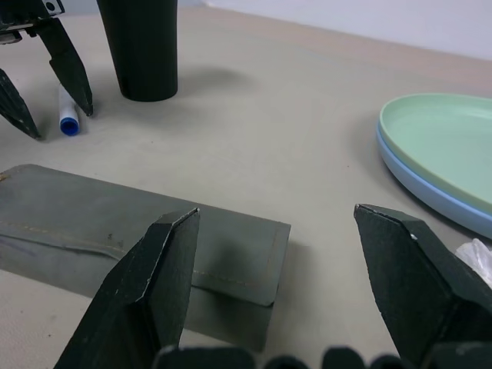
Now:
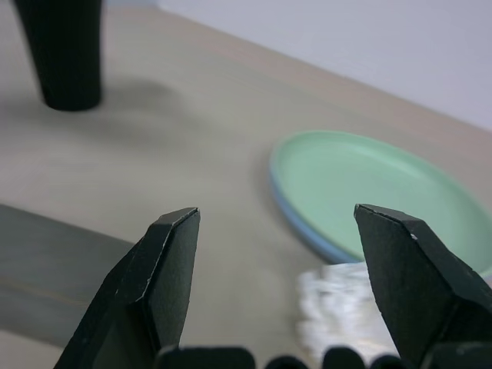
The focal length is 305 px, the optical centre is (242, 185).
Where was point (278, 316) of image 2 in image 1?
hidden
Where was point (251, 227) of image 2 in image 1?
[368, 200]
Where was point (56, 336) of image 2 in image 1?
[192, 318]
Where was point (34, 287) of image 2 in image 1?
hidden
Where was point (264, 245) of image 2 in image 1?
hidden
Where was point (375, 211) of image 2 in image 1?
on the gripper
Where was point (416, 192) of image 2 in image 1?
out of view
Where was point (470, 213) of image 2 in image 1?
out of view
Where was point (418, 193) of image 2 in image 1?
out of view
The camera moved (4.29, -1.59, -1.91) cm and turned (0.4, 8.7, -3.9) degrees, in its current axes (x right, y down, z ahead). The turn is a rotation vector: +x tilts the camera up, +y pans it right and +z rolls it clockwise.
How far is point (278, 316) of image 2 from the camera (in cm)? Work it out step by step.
In image 1: hidden, so can't triangulate
Depth by eye ≈ 17.2 cm
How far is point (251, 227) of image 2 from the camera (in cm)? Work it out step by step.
In image 1: (368, 200)
Lens distortion: small
Corrected for the turn = (368, 200) rotated by (-0.4, -8.7, 3.9) degrees = (315, 208)
Parallax in x = 315 - 251 = 64 px
Pixels from centre = 315 - 242 = 73 px
Depth = (focal length * move right - pixels from centre * move ahead) / parallax = (305 * 4.29 - 73 * (-1.91)) / 64 = (1308.45 - (-139.43)) / 64 = 1447.88 / 64 = 22.6 cm
